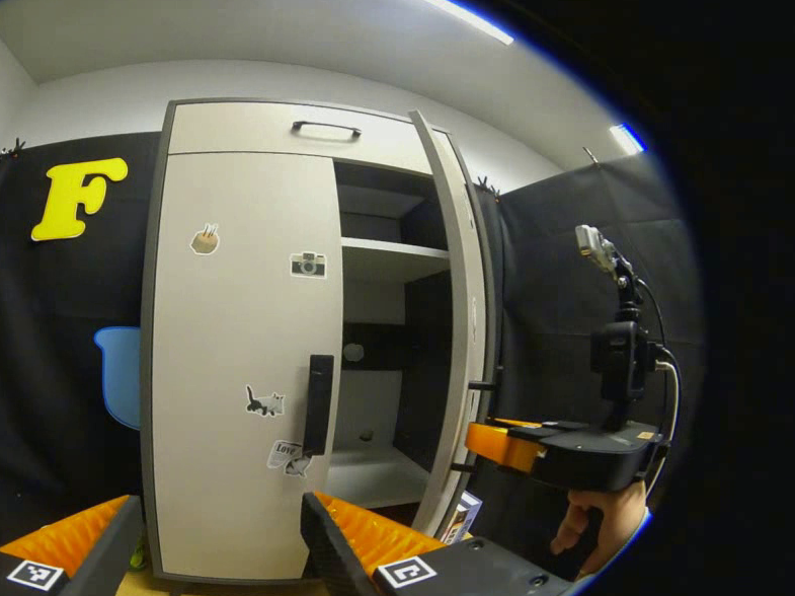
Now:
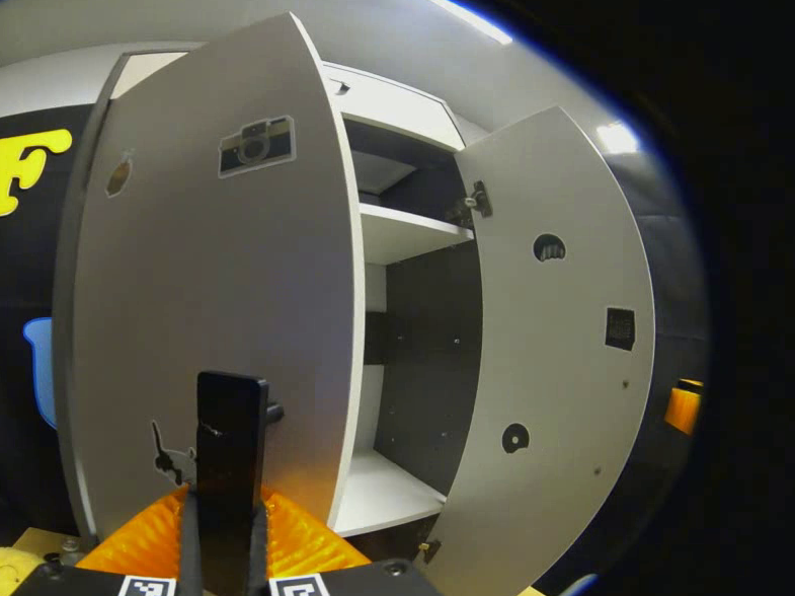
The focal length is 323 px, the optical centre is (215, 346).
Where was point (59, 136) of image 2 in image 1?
[115, 165]
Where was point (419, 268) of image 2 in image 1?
[428, 287]
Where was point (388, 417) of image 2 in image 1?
[404, 416]
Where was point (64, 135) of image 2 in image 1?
[120, 164]
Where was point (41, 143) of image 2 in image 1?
[100, 171]
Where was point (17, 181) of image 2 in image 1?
[83, 207]
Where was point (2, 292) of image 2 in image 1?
[74, 304]
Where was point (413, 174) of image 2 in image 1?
[423, 203]
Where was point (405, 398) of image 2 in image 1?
[417, 400]
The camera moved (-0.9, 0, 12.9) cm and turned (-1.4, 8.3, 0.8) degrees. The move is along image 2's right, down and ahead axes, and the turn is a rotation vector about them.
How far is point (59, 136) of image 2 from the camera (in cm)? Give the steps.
In image 1: (115, 165)
Lens distortion: too large to triangulate
Depth ≈ 61.1 cm
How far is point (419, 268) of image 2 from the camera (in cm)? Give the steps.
In image 1: (428, 287)
Lens distortion: too large to triangulate
Depth ≈ 47.4 cm
